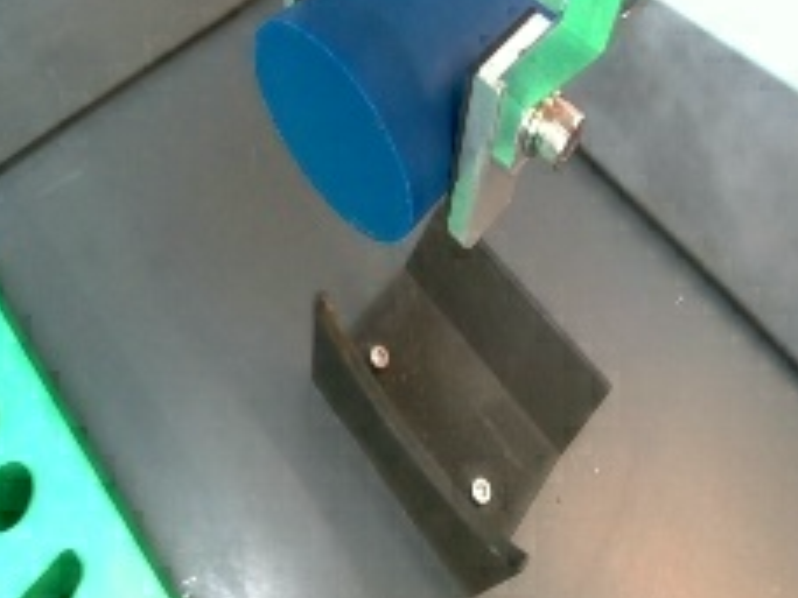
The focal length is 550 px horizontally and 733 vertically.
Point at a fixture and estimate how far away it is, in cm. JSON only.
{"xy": [460, 421], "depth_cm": 30.3}
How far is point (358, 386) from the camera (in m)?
0.256
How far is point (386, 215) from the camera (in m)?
0.132
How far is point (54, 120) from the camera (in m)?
0.358
